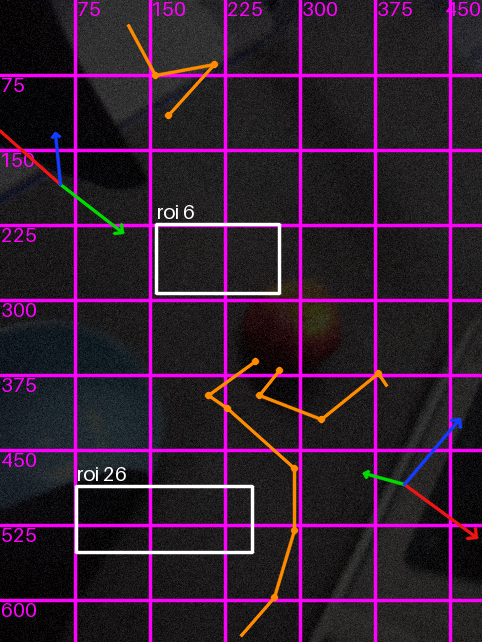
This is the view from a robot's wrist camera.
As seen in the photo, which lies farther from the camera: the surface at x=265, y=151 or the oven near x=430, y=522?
surface at x=265, y=151

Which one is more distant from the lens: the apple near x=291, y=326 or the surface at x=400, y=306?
surface at x=400, y=306

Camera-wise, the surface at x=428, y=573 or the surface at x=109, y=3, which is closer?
surface at x=428, y=573

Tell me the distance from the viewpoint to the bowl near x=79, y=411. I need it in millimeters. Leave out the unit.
293

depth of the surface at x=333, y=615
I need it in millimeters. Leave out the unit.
304

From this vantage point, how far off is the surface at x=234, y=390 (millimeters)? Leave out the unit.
357

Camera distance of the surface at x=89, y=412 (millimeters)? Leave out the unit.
293

